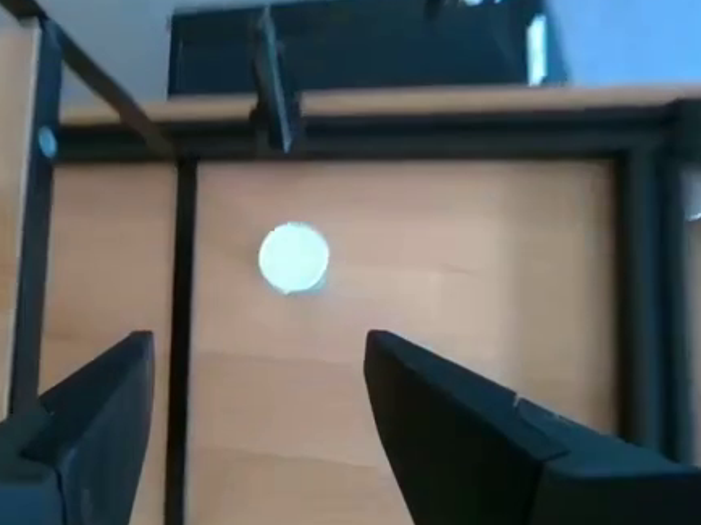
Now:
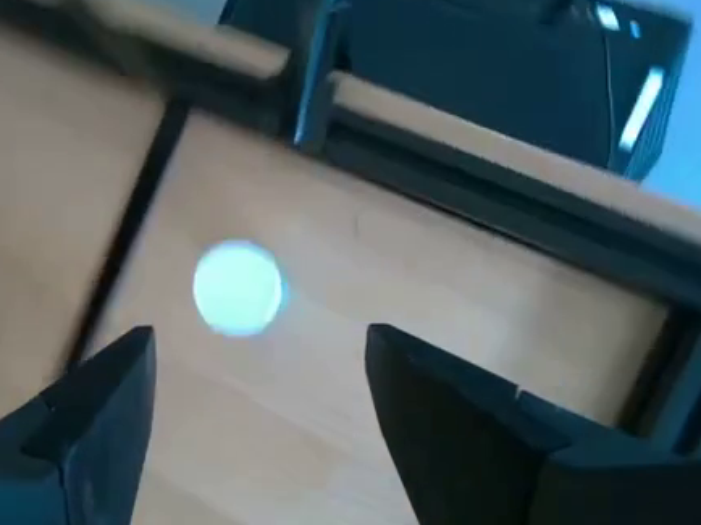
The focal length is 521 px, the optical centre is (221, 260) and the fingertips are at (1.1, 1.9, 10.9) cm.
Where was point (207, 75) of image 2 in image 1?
[203, 131]
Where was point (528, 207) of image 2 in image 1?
[476, 132]
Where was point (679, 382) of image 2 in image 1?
[636, 209]
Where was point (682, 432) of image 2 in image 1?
[654, 247]
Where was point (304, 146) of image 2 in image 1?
[293, 152]
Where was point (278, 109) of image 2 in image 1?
[265, 133]
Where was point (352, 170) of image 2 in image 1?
[337, 157]
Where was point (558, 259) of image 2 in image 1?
[516, 159]
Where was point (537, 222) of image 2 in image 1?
[486, 139]
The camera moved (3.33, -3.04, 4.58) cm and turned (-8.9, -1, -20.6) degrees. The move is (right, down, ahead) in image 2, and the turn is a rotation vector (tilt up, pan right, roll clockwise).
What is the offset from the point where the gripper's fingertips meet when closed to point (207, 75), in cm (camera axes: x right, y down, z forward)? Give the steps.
Match in image 1: (203, 131)
Lens distortion: small
With the camera's turn undone = (203, 131) rotated by (8.9, 1, 20.6) degrees = (275, 46)
Disparity in x = 275 - 207 = 68 px
Pixels from centre = 275 - 221 = 54 px
Depth = (focal length * move right - pixels from centre * move ahead) / disparity = (521 * 3.33 - 54 * 4.58) / 68 = (1734.93 - 247.32) / 68 = 1487.61 / 68 = 21.9 cm
Right of the camera = (x - centre x) * depth / focal length = (207 - 221) * 21.9 / 521 = -0.6 cm
Down from the camera = (y - centre y) * depth / focal length = (75 - 260) * 21.9 / 521 = -7.8 cm
Offset = (right, down, depth) - fingertips = (-0.6, -7.8, 21.9) - (1.1, 1.9, 10.9) = (-1.7, -9.7, 11.0) cm
Between the fingers? no
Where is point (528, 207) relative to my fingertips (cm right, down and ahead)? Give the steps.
Match in image 1: (476, 132)
Lens distortion: small
With the camera's turn undone = (476, 132) rotated by (8.9, 1, 20.6) degrees = (542, 149)
Disparity in y = 149 - 207 = -58 px
Pixels from centre = 149 - 260 = -111 px
Depth = (focal length * move down - pixels from centre * move ahead) / disparity = (521 * (-3.04) - (-111) * 4.58) / (-58) = (-1583.84 - (-508.38)) / (-58) = -1075.46 / (-58) = 18.5 cm
Right of the camera ≈ 11.1 cm
Down from the camera ≈ -1.9 cm
Offset = (right, down, depth) - fingertips = (11.1, -1.9, 18.5) - (1.1, 1.9, 10.9) = (10.0, -3.8, 7.6) cm
Between the fingers? no
